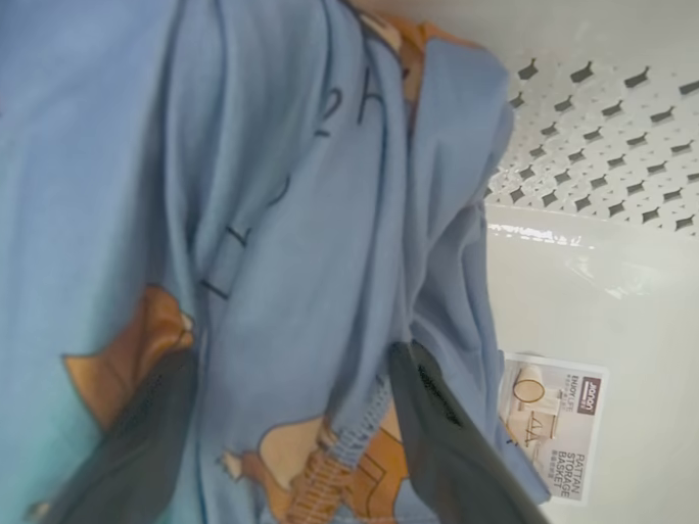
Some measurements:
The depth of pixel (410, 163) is 3.6 inches.
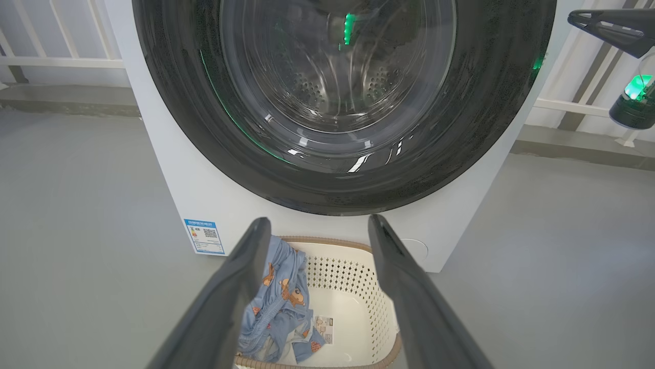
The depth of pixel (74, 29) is 41.4 inches.
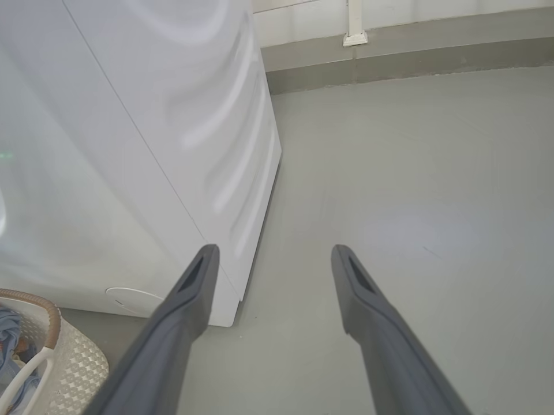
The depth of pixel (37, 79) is 5.6 inches.
